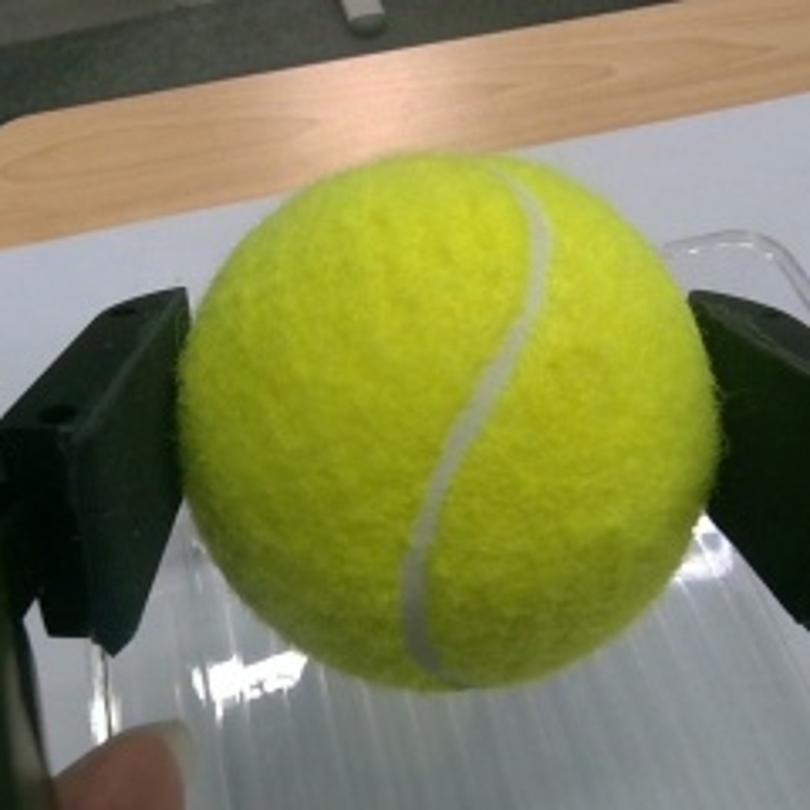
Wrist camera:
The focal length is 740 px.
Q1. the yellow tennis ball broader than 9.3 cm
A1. no

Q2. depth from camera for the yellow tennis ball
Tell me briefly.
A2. 8 cm from the camera.

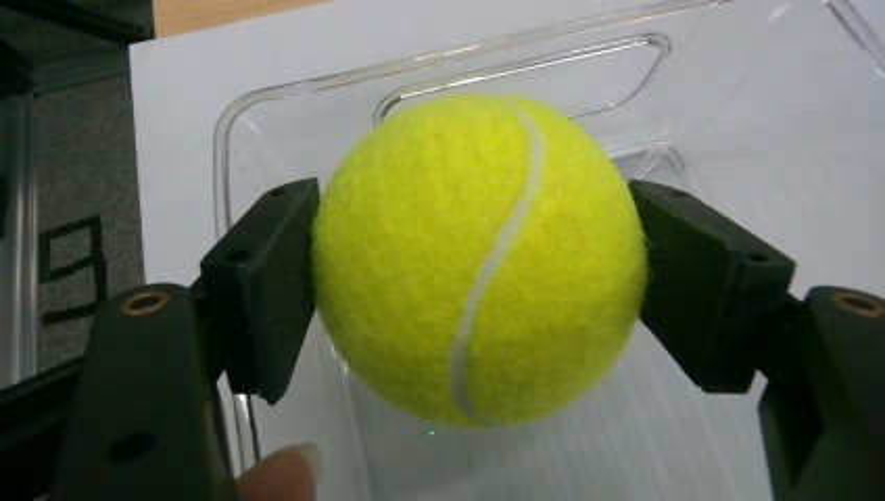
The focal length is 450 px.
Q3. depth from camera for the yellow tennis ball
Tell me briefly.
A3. 8 cm from the camera.

